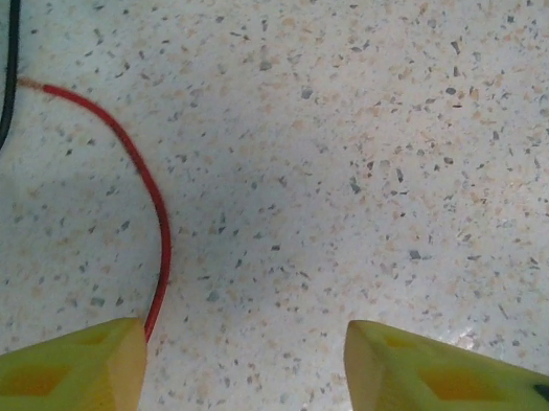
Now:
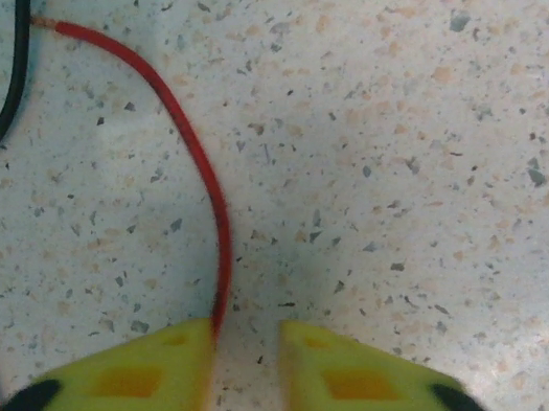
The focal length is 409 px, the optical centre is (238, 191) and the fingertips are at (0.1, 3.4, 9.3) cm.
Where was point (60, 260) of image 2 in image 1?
[34, 256]
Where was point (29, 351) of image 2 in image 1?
[6, 329]
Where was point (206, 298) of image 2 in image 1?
[147, 277]
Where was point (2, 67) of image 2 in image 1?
out of view
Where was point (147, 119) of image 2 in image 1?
[104, 151]
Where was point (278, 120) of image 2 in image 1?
[196, 152]
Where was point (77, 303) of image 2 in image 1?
[48, 288]
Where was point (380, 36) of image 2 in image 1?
[259, 99]
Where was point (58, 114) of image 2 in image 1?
[35, 147]
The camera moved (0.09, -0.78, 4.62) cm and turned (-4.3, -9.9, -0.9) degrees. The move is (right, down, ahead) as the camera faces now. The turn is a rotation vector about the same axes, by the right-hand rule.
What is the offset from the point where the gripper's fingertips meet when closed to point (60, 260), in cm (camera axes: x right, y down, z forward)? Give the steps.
In image 1: (34, 256)
Lens distortion: small
With the camera's turn undone = (34, 256) rotated by (4.3, 9.9, 0.9) degrees = (117, 219)
Parallax in x = 117 - 60 = 57 px
Pixels from centre = 117 - 238 = -121 px
Depth = (focal length · move right - pixels from centre · move ahead) / parallax = (409 · 0.09 - (-121) · 4.62) / 57 = (36.81 - (-559.02)) / 57 = 595.83 / 57 = 10.5 cm
Right of the camera = (x - centre x) · depth / focal length = (60 - 238) · 10.5 / 409 = -4.6 cm
Down from the camera = (y - centre y) · depth / focal length = (260 - 191) · 10.5 / 409 = 1.8 cm
From the fingertips = (right, down, depth) - fingertips = (-4.6, 1.8, 10.5) - (0.1, 3.4, 9.3) = (-4.7, -1.6, 1.2) cm
Between the fingers? no
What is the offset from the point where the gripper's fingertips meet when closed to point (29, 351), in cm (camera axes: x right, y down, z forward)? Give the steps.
In image 1: (6, 329)
Lens distortion: small
With the camera's turn undone = (6, 329) rotated by (4.3, 9.9, 0.9) degrees = (94, 284)
Parallax in y = 284 - 351 = -67 px
Pixels from centre = 284 - 191 = 93 px
Depth = (focal length · move down - pixels from centre · move ahead) / parallax = (409 · (-0.78) - 93 · 4.62) / (-67) = (-319.02 - 429.66) / (-67) = -748.68 / (-67) = 11.2 cm
Right of the camera = (x - centre x) · depth / focal length = (29 - 238) · 11.2 / 409 = -5.7 cm
Down from the camera = (y - centre y) · depth / focal length = (351 - 191) · 11.2 / 409 = 4.4 cm
From the fingertips = (right, down, depth) - fingertips = (-5.7, 4.4, 11.2) - (0.1, 3.4, 9.3) = (-5.8, 1.0, 1.9) cm
Between the fingers? no
